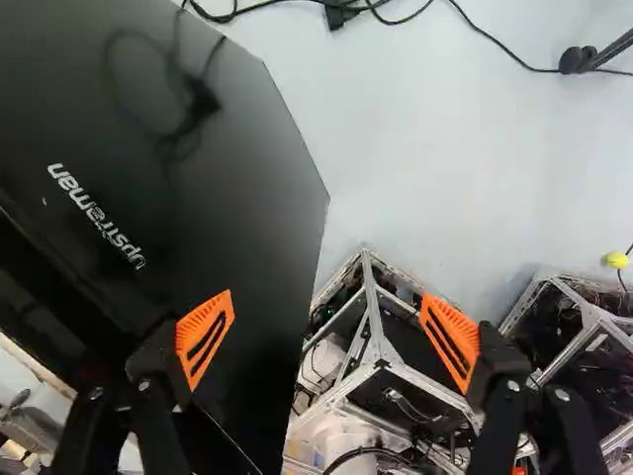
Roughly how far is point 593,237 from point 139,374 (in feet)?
4.652

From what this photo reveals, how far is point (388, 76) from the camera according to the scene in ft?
2.336

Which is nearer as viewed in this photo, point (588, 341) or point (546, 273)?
point (588, 341)

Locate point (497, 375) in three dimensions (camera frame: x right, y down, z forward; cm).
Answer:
(8.1, 6.0, 11.0)

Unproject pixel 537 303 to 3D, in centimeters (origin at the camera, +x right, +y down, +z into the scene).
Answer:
(85.6, 22.4, 94.2)

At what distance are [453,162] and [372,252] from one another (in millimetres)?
422

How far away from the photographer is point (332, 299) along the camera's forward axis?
1.020 metres

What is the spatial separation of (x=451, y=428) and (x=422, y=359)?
18.6 centimetres

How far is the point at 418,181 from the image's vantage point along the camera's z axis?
84.8 cm

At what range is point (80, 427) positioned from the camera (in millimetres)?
86

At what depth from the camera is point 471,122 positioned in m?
0.756

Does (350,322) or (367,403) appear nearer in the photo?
(367,403)

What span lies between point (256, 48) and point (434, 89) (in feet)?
1.818

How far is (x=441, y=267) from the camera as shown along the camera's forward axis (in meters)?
1.009

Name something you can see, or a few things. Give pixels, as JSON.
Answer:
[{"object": "fridge door", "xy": [237, 177]}]

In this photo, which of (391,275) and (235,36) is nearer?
(235,36)

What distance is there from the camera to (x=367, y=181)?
855 millimetres

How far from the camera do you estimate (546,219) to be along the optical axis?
89.2 centimetres
